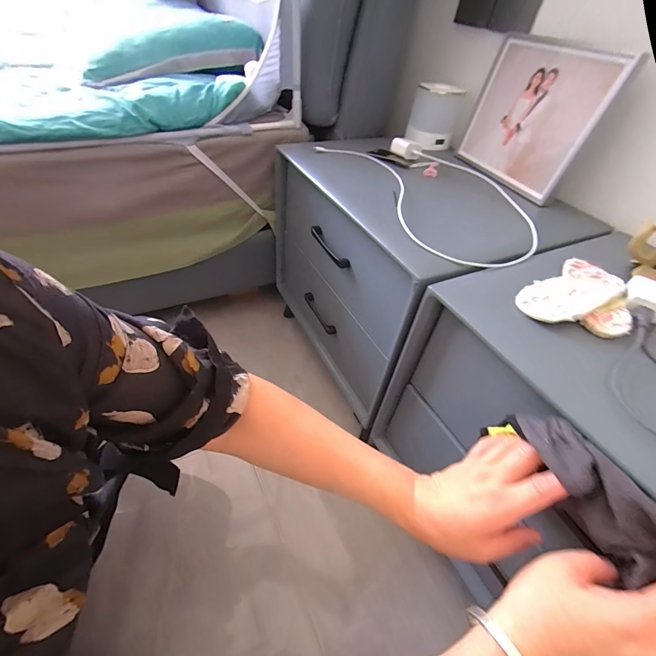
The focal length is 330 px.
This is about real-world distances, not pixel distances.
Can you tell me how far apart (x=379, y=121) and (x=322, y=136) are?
0.165 metres

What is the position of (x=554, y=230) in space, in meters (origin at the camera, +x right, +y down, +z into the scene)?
(0.371, -0.157, 0.565)

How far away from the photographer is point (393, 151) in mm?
691

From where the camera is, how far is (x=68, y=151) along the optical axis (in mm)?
593

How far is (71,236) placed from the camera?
647 mm

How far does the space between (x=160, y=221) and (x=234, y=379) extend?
574mm

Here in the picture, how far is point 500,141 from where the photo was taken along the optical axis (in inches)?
25.30

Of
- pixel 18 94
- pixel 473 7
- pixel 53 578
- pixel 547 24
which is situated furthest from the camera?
pixel 18 94

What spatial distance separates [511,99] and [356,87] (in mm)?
300

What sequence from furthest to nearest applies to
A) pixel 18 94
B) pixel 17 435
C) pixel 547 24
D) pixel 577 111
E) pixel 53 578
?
1. pixel 18 94
2. pixel 547 24
3. pixel 577 111
4. pixel 53 578
5. pixel 17 435

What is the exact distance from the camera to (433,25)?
741 mm

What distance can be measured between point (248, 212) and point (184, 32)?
0.442m

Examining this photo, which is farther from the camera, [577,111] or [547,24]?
[547,24]

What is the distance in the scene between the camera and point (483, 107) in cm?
67.2

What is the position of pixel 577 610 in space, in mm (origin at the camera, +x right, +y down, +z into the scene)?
(167, 191, 222)

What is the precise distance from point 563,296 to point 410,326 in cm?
16.7

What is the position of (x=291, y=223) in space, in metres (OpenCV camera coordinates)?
(-0.088, -0.245, 0.803)

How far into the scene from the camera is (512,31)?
61.4cm

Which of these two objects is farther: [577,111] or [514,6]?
[514,6]

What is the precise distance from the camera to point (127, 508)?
638mm

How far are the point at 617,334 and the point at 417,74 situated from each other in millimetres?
747

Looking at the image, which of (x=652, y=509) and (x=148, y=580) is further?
(x=148, y=580)

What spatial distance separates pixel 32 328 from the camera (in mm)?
169
